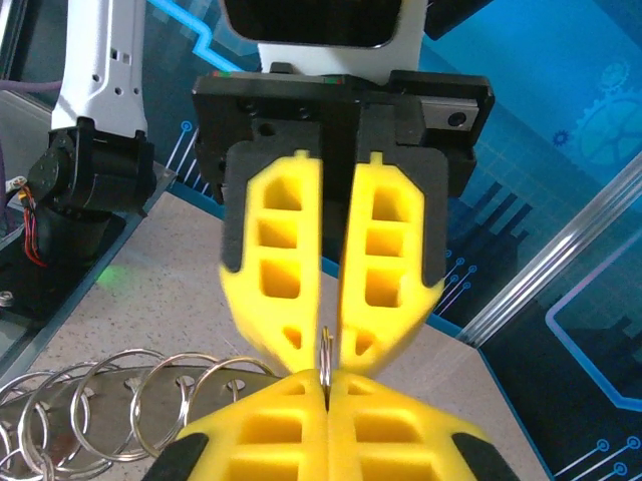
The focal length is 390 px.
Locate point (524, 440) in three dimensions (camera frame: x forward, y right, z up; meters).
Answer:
(0.654, 0.340, -0.330)

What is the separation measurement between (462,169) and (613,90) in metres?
0.739

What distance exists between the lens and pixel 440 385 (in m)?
0.643

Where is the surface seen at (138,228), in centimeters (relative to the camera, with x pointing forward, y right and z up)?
(51.6, -24.2, 2.1)

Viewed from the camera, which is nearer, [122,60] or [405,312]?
[405,312]

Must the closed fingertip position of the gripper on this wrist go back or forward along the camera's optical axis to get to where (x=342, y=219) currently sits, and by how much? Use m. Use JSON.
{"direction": "forward", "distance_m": 0.064}

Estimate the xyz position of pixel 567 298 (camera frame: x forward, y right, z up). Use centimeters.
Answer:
(76.6, 48.2, -10.6)

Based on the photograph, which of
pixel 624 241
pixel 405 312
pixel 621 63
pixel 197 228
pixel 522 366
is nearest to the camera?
pixel 405 312

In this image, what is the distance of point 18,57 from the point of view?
23.86 inches

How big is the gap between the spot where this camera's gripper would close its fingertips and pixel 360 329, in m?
0.017

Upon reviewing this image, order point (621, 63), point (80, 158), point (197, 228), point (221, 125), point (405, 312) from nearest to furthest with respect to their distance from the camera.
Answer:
1. point (405, 312)
2. point (221, 125)
3. point (80, 158)
4. point (197, 228)
5. point (621, 63)

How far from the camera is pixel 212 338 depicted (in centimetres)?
43.8

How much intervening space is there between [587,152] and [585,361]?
0.380 metres

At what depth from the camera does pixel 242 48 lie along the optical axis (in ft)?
1.997

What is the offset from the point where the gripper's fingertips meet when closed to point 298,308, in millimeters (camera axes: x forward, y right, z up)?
(6, -7, 19)

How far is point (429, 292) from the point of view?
0.101 m

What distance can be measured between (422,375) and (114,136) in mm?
547

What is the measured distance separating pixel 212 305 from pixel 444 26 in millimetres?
401

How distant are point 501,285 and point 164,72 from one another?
2.544 feet

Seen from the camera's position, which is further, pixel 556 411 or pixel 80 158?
pixel 556 411

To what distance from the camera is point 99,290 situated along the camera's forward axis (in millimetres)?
401

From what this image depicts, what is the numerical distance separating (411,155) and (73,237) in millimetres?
368

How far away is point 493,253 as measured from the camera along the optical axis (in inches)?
32.22

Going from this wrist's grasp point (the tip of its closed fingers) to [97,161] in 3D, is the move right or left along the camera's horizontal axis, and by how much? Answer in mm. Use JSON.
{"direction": "left", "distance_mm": 191}

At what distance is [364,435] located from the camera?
72 mm

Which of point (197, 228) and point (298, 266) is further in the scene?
point (197, 228)

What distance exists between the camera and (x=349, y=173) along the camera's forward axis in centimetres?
14.0
